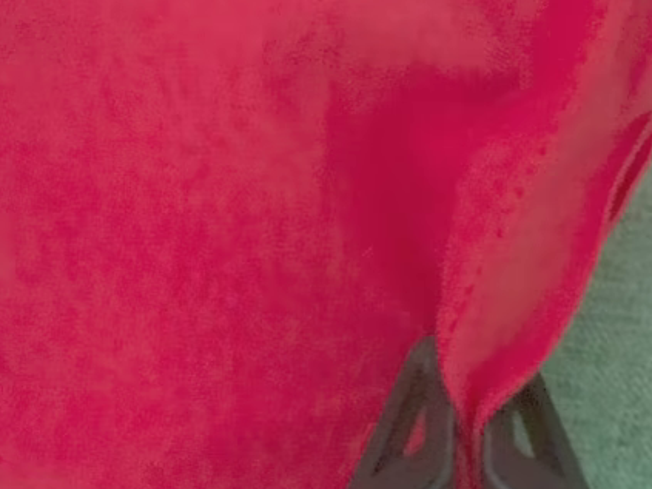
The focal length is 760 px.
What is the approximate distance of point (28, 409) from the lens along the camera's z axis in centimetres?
10.8

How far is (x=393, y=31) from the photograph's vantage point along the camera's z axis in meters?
0.094

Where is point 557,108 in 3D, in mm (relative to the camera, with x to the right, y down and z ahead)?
(27, -16, 87)

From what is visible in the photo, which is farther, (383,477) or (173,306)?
(173,306)

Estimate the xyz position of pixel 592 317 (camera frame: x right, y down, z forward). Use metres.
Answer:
(0.034, 0.009, 0.094)

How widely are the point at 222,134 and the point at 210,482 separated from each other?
0.044m

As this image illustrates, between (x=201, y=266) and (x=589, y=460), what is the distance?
2.18 inches

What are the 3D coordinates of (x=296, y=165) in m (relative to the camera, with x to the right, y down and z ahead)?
(-0.004, -0.010, 0.099)

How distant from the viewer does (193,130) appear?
102 mm

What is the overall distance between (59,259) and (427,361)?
5.0 centimetres

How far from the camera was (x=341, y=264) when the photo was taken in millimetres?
99

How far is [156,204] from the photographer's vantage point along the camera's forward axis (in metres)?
0.104

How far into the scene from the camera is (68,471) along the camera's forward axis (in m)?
0.107

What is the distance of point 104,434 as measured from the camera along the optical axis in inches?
4.17

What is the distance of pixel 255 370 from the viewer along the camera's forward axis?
0.101 m

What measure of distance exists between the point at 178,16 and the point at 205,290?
1.39 inches

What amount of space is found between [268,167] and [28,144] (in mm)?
32

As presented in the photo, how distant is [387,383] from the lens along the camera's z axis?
0.319 feet

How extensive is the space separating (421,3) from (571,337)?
0.046m

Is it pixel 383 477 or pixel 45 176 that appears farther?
pixel 45 176
